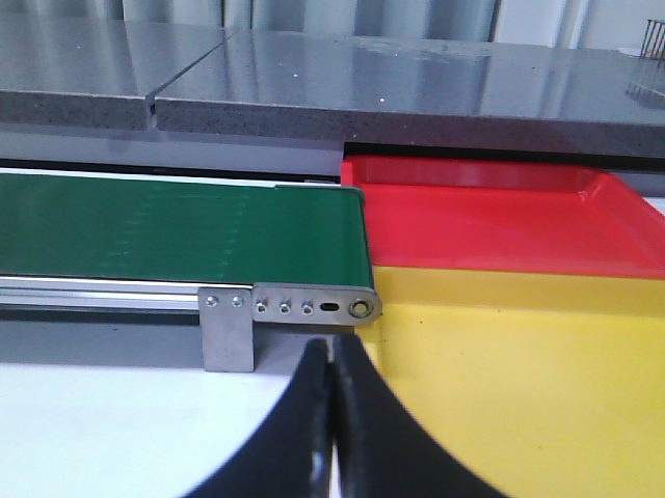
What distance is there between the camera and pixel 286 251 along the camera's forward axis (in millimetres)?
355

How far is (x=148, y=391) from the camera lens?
329 mm

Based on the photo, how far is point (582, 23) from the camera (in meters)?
1.16

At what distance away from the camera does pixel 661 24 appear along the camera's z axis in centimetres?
110.0

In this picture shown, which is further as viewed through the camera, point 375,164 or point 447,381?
point 375,164

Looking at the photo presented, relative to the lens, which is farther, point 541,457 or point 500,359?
point 500,359

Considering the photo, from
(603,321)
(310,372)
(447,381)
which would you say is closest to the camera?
(310,372)

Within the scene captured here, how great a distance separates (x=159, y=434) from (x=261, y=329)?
10.7cm

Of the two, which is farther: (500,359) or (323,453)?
(500,359)

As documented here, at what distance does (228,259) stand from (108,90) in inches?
14.28

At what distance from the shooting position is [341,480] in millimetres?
99

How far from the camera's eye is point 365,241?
14.79 inches

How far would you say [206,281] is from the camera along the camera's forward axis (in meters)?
0.32

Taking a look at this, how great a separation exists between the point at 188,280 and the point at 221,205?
0.11m

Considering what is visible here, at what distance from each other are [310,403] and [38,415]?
0.956ft

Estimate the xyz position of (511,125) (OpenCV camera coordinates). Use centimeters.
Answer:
(20.8, -12.8, 58.7)

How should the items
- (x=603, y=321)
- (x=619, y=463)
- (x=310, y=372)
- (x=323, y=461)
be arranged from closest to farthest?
(x=323, y=461) < (x=310, y=372) < (x=619, y=463) < (x=603, y=321)

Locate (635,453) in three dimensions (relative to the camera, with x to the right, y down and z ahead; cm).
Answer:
(18.0, 12.8, 30.3)

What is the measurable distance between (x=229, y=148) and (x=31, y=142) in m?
0.24

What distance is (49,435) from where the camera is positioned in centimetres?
29.7

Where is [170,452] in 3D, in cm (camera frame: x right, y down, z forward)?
(-8.9, 12.2, 29.2)

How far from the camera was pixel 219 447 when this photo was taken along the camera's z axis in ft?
0.97

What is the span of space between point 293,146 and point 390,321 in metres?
0.29
